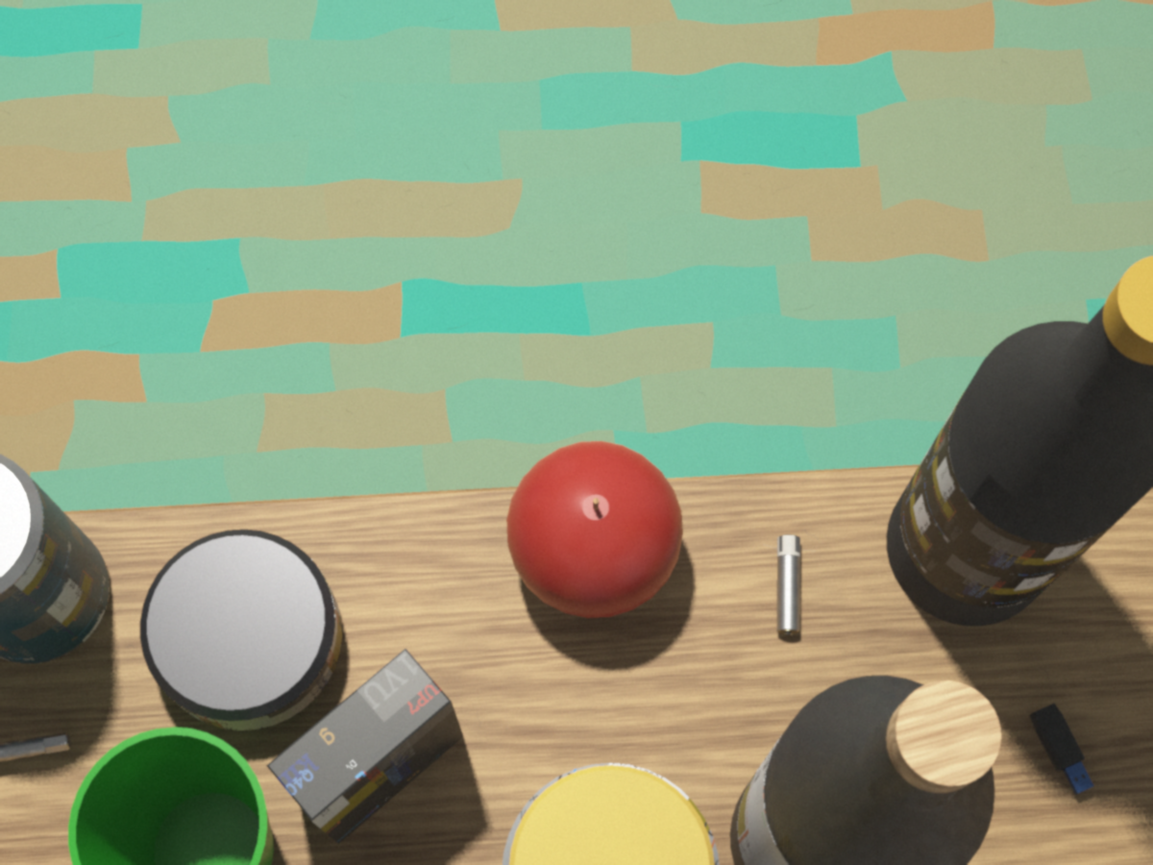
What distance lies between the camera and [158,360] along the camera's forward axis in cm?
164.1

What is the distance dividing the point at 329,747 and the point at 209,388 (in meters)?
0.931

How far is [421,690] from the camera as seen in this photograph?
2.463ft

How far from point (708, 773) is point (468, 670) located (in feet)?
0.382

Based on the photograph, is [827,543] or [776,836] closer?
[776,836]

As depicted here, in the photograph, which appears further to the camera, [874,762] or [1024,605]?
[1024,605]

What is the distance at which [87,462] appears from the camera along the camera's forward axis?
161.3 centimetres

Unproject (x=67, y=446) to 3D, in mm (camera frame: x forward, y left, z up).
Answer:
(1617, 437, -12)

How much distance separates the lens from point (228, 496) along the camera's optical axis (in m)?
1.604

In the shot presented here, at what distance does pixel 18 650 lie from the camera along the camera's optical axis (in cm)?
81.3

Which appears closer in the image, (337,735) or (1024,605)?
(337,735)

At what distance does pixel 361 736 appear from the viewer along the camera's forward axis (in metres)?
0.745

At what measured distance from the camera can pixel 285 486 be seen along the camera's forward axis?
160.7 centimetres

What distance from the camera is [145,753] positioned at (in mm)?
756

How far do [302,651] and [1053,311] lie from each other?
3.353 ft

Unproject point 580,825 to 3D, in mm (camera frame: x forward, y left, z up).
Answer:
(694, -2, -145)

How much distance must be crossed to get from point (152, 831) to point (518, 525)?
0.677ft
